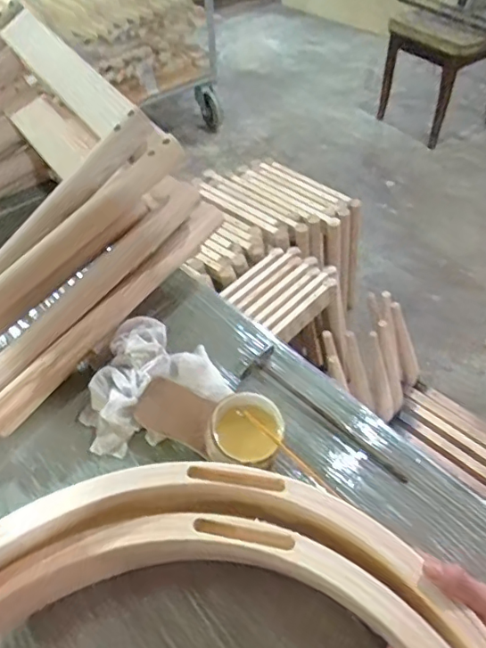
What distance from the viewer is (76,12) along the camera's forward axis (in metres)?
2.109

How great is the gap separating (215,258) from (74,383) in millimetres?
819

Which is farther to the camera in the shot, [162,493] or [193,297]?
[193,297]

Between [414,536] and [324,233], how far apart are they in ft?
3.691

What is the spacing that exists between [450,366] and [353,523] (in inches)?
54.78

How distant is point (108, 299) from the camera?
0.685 metres

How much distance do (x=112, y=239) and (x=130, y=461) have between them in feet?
0.931

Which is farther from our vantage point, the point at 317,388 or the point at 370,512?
the point at 317,388

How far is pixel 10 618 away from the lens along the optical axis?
0.495m

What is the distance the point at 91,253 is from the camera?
694 millimetres

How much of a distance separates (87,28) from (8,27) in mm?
1578

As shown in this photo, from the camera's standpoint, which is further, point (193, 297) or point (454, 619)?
point (193, 297)

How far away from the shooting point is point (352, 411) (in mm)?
649

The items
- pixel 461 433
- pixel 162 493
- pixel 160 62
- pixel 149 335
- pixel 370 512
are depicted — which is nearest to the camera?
pixel 162 493

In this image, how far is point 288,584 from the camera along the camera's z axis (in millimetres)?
510

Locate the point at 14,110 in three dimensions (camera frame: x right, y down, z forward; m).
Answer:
(-0.359, -0.335, 0.847)

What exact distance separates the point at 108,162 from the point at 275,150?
2106mm

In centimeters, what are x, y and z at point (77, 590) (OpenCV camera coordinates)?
(-16.0, 25.8, 51.9)

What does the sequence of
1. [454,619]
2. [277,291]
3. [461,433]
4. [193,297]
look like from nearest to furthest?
[454,619] < [193,297] < [461,433] < [277,291]

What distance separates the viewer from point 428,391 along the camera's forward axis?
46.26 inches

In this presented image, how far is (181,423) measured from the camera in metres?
0.610

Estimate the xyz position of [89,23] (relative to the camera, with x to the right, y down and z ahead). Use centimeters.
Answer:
(-61.5, -120.6, 216.0)

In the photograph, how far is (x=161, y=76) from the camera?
249.0 centimetres
